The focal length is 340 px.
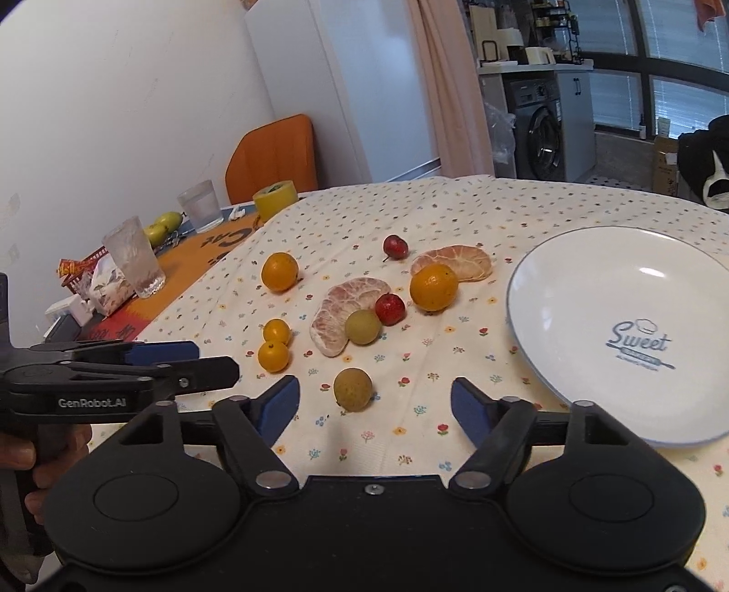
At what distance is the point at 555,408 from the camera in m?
0.168

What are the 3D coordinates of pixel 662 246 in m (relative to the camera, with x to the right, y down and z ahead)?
(0.243, -0.046, 0.207)

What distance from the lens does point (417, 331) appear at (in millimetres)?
260

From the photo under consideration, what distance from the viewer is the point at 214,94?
1.061 m

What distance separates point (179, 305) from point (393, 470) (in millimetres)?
361

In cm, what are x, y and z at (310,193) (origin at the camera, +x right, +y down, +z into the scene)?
(-12.9, -21.8, 65.8)

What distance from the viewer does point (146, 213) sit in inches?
41.71

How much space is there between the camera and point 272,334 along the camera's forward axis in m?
0.275

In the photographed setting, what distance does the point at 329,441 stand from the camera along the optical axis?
198mm

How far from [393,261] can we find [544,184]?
0.887 ft

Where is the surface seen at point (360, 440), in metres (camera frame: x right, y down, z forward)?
(-0.008, 0.084, 0.193)

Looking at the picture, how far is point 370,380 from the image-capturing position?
214 millimetres

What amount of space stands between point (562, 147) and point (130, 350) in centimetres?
222.0

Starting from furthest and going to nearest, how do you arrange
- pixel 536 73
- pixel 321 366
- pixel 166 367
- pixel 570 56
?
pixel 570 56 > pixel 536 73 > pixel 321 366 > pixel 166 367

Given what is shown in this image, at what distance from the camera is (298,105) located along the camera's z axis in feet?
3.520

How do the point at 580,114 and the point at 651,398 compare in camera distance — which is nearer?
the point at 651,398

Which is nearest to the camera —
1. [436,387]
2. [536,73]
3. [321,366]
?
[436,387]

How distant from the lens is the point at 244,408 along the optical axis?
91mm

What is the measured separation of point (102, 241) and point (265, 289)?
1.056 ft

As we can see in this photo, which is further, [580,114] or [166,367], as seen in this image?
[580,114]

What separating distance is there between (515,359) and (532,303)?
0.132 ft

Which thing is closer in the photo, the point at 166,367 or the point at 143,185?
the point at 166,367

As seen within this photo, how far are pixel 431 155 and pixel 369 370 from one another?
1109 mm
